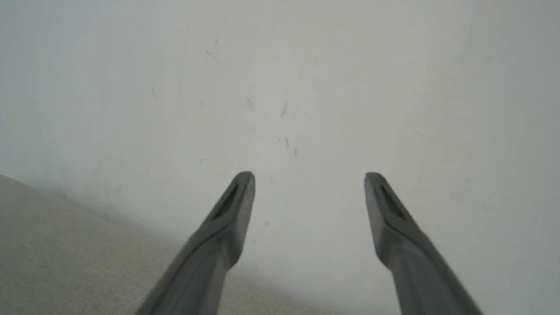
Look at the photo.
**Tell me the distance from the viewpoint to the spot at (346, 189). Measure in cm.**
46.2 cm

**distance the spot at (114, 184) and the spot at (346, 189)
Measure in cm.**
49.0 cm

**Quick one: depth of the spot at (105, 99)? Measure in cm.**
58.6 cm

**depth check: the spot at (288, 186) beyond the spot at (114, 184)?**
no

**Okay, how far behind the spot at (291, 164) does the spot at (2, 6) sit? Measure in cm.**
14.5 cm

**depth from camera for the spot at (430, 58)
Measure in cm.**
36.7 cm

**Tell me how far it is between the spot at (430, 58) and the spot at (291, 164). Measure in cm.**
26.4 cm

